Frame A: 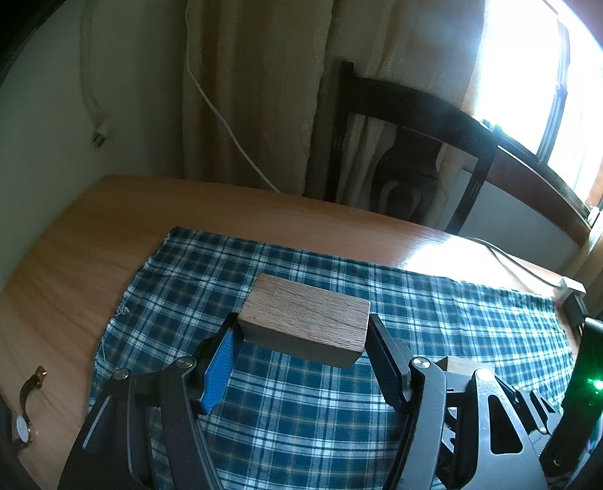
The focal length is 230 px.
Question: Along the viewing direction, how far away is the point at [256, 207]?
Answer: 11.5 in

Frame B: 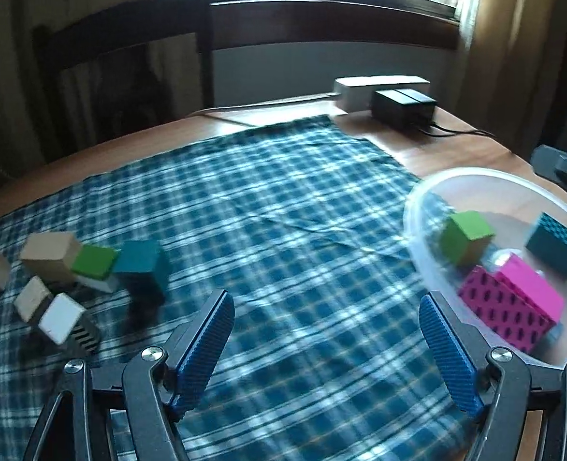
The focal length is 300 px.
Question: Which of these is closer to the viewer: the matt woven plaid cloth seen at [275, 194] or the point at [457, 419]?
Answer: The point at [457, 419]

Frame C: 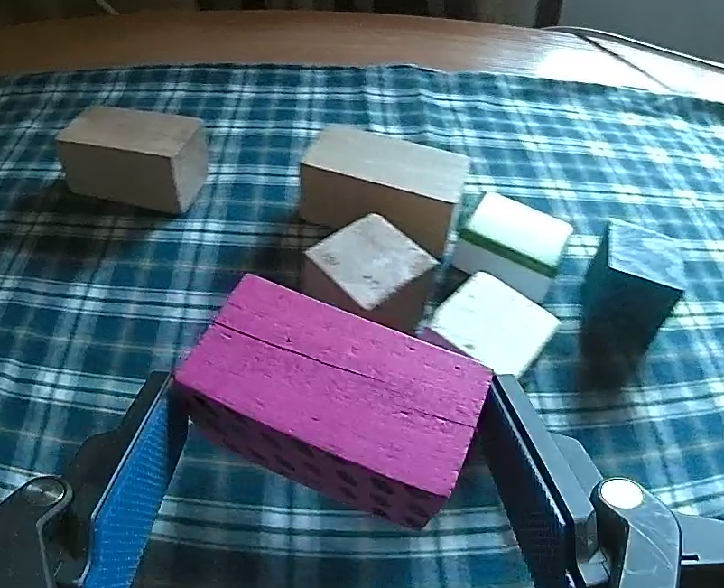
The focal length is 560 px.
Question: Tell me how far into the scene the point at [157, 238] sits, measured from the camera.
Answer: 8.2 in

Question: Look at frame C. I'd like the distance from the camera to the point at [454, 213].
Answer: 7.6 in

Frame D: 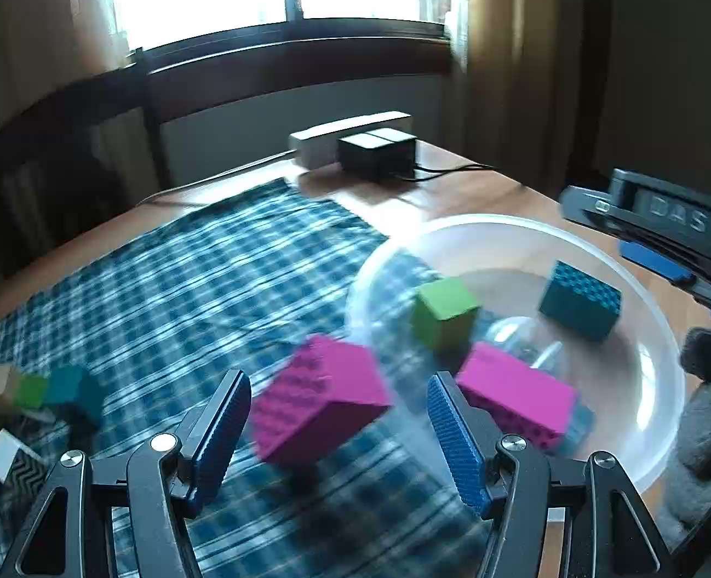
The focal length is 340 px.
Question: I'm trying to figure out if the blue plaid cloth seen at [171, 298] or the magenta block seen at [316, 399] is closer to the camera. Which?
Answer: The magenta block

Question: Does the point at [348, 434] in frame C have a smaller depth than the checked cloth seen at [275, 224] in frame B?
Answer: Yep

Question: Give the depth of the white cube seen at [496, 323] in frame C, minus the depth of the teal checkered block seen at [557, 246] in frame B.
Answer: -1.0 in

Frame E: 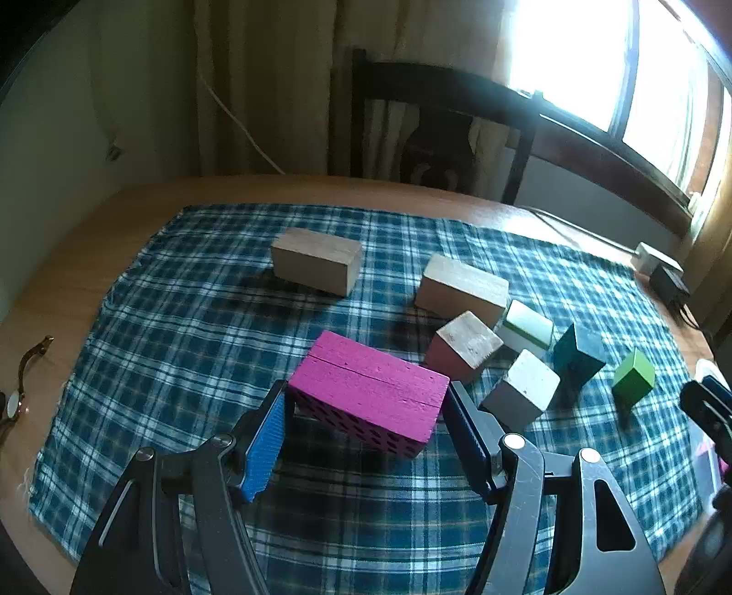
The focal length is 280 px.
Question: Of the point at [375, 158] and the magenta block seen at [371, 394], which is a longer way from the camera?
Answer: The point at [375, 158]

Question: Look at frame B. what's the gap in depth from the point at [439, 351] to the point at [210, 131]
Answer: 11.3 in

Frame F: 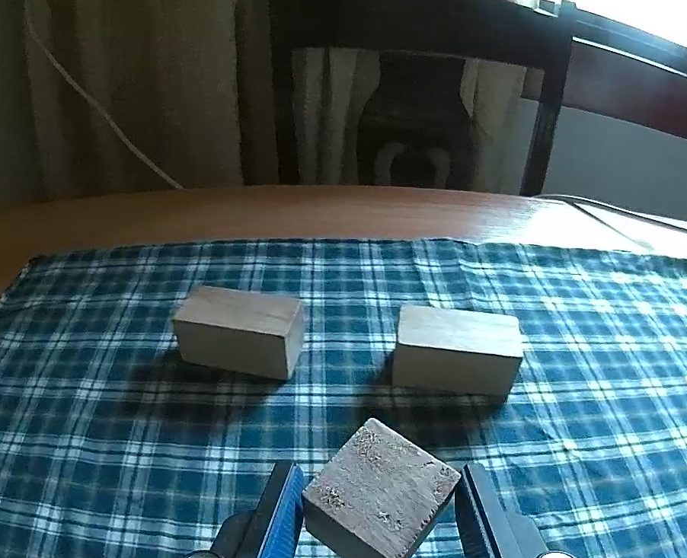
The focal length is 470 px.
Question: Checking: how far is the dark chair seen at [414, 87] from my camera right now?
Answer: 23.2 in

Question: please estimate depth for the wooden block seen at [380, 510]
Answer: 4.0 in

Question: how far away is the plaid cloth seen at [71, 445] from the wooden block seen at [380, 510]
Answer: 6.5 in

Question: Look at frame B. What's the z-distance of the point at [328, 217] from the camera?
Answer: 9.6 in

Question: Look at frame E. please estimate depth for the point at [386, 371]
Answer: 4.3 in

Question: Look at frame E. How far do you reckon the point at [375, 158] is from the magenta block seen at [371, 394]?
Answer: 22.7 in

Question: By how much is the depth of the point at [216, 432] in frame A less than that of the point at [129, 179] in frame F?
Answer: 19.7 in

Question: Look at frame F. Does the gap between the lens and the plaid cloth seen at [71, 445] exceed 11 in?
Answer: Nope

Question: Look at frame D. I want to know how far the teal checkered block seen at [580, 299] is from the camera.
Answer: 7.5 in

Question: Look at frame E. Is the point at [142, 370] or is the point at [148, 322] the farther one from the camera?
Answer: The point at [148, 322]

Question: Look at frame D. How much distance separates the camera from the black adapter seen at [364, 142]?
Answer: 14.3 in

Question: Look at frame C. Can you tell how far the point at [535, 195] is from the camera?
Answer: 9.5 in

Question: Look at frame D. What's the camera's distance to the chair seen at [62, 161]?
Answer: 15.7 in

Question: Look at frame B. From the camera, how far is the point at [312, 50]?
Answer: 25.7 in

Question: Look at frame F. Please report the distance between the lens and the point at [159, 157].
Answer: 23.7 in

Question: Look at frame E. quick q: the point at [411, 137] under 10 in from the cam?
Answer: Nope

